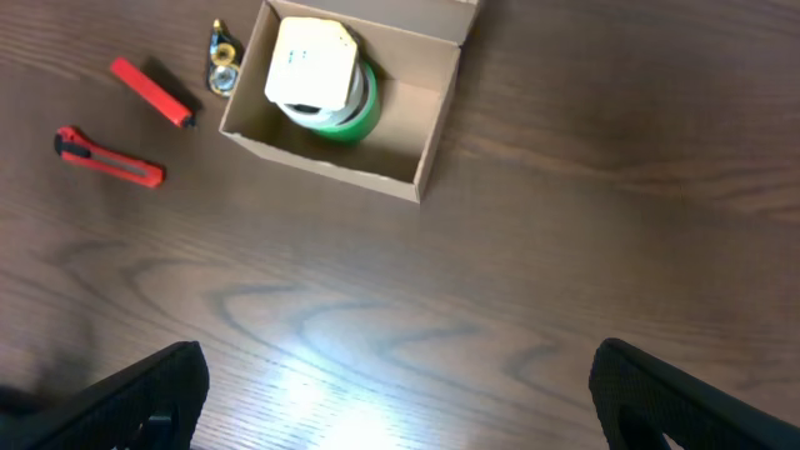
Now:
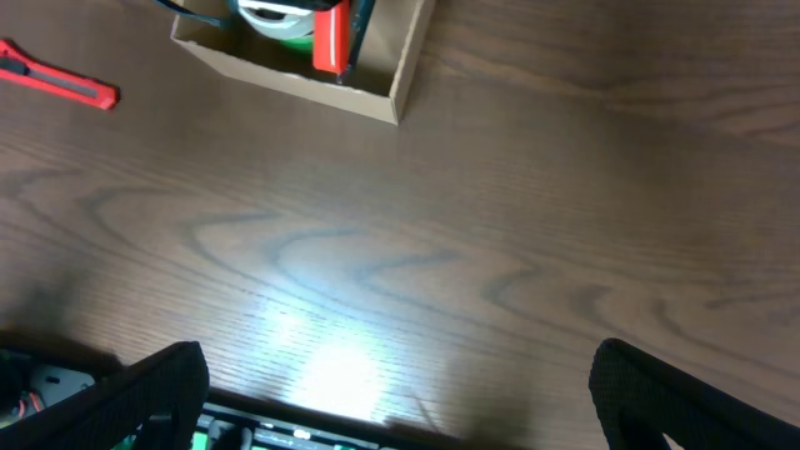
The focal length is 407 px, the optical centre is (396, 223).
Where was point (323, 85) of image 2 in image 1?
[352, 172]
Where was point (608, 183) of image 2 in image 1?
[624, 259]
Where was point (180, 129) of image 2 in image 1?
[218, 205]
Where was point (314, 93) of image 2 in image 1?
[343, 176]
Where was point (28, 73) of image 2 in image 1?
[89, 155]
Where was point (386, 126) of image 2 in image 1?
[409, 205]
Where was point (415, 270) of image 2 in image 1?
[436, 344]
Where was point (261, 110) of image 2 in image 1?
[293, 189]
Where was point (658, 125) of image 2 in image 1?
[669, 204]
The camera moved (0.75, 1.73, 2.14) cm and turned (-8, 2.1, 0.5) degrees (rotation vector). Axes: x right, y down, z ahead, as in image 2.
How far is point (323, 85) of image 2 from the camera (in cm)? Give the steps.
Same point in image 1: (352, 172)
Lens distortion: small
Without the rotation = (352, 172) rotated by (8, -2.1, -0.5) degrees = (335, 113)
Parallax in y = 113 − 85 = 28 px
Pixels from centre = 113 − 223 = -110 px
Depth = (focal length × move down − pixels from centre × move ahead) / parallax = (407 × 1.73 − (-110) × 2.14) / 28 = (704.11 − (-235.4)) / 28 = 939.51 / 28 = 33.6 cm
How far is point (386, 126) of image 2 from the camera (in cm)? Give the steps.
Same point in image 1: (409, 205)
Lens distortion: small
Without the rotation = (409, 205) rotated by (8, -2.1, -0.5) degrees = (394, 147)
Parallax in y = 147 − 126 = 21 px
Pixels from centre = 147 − 223 = -76 px
Depth = (focal length × move down − pixels from centre × move ahead) / parallax = (407 × 1.73 − (-76) × 2.14) / 21 = (704.11 − (-162.64)) / 21 = 866.75 / 21 = 41.3 cm
